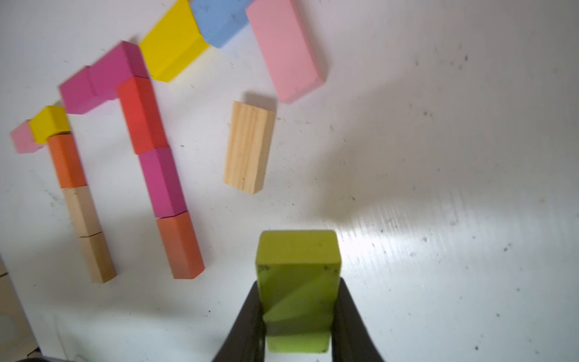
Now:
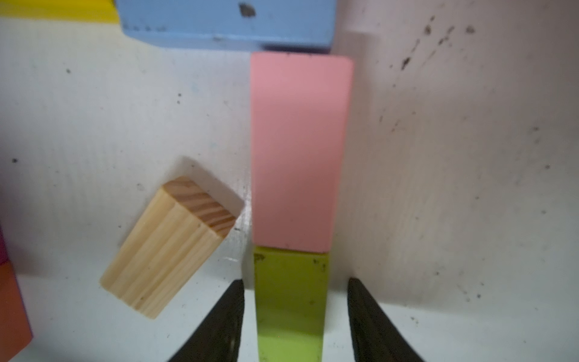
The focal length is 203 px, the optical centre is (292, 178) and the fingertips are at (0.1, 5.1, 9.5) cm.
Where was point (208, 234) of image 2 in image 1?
[260, 111]
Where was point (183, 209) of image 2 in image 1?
[245, 105]
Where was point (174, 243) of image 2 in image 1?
[247, 129]
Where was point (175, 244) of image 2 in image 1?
[247, 129]
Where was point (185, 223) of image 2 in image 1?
[248, 112]
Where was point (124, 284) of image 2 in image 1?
[233, 174]
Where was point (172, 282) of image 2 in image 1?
[253, 157]
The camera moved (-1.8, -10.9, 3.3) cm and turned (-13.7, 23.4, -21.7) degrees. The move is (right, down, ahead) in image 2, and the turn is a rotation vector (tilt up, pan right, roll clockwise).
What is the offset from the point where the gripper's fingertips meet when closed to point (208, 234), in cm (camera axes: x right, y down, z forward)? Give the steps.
Same point in image 1: (260, 111)
Lens distortion: small
Corrected for the turn = (260, 111) rotated by (13.7, -23.4, 21.7) degrees = (203, 9)
Disparity in y = 9 − 234 = -225 px
Pixels from centre = 9 − 178 = -169 px
Depth = (focal length × move down − pixels from centre × move ahead) / disparity = (203 × (-10.9) − (-169) × 3.3) / (-225) = (-2212.7 − (-557.7)) / (-225) = -1655 / (-225) = 7.4 cm
Right of the camera = (x − centre x) × depth / focal length = (208 − 292) × 7.4 / 203 = -3.1 cm
Down from the camera = (y − centre y) × depth / focal length = (234 − 178) × 7.4 / 203 = 2.0 cm
From the fingertips = (right, down, depth) − fingertips = (-3.1, 2.0, 7.4) − (0.1, 5.1, 9.5) = (-3.2, -3.1, -2.1) cm
Between the fingers? no
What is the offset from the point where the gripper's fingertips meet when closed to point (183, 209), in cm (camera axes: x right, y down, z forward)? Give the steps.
Same point in image 1: (245, 105)
Lens distortion: small
Corrected for the turn = (245, 105) rotated by (13.7, -23.4, 21.7) degrees = (184, -13)
Disparity in y = -13 − 209 = -222 px
Pixels from centre = -13 − 178 = -191 px
Depth = (focal length × move down − pixels from centre × move ahead) / disparity = (203 × (-10.9) − (-191) × 3.3) / (-222) = (-2212.7 − (-630.3)) / (-222) = -1582.4 / (-222) = 7.1 cm
Right of the camera = (x − centre x) × depth / focal length = (183 − 292) × 7.1 / 203 = -3.8 cm
Down from the camera = (y − centre y) × depth / focal length = (209 − 178) × 7.1 / 203 = 1.1 cm
From the fingertips = (right, down, depth) − fingertips = (-3.8, 1.1, 7.1) − (0.1, 5.1, 9.5) = (-3.9, -4.0, -2.4) cm
Between the fingers? no
